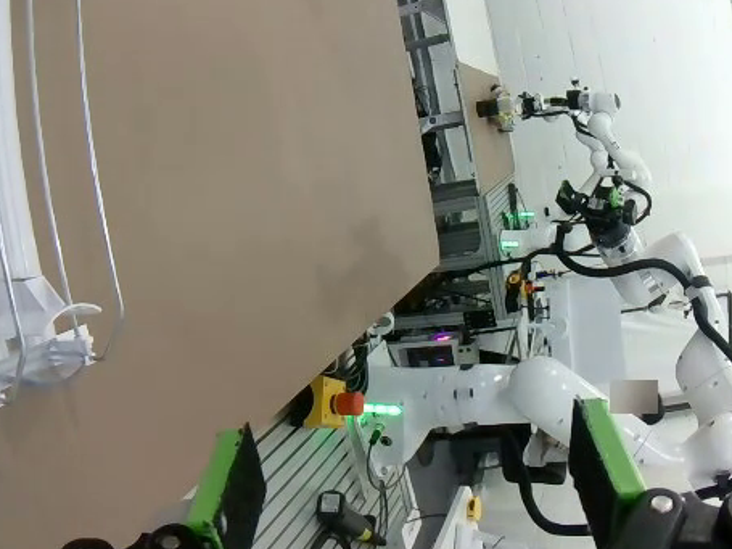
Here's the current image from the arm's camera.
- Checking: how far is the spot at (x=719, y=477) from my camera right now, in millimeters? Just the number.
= 763
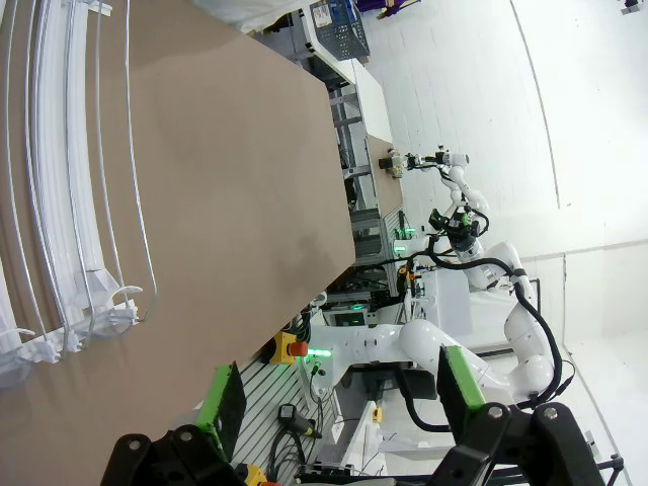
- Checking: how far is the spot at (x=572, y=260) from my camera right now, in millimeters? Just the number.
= 3645
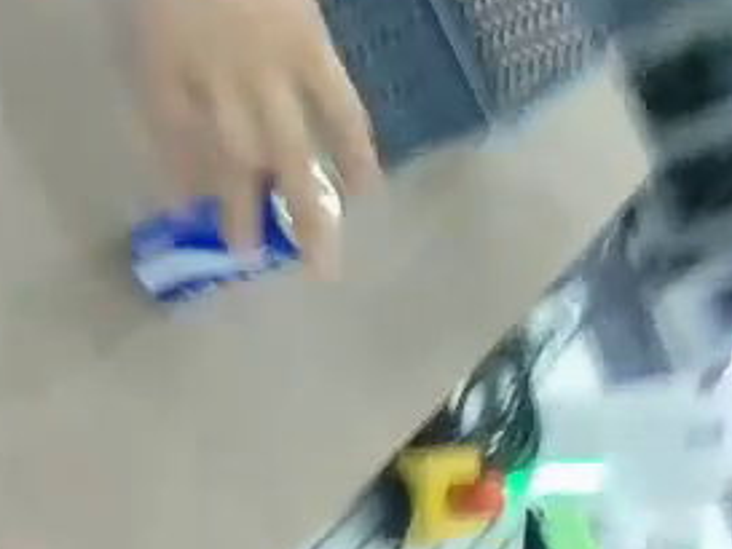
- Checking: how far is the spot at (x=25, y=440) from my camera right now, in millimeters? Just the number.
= 477
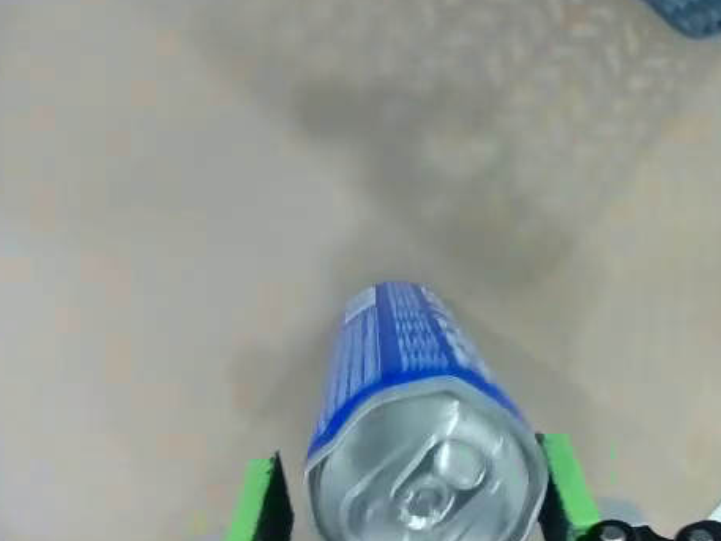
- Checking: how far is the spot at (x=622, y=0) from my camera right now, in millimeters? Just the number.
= 219
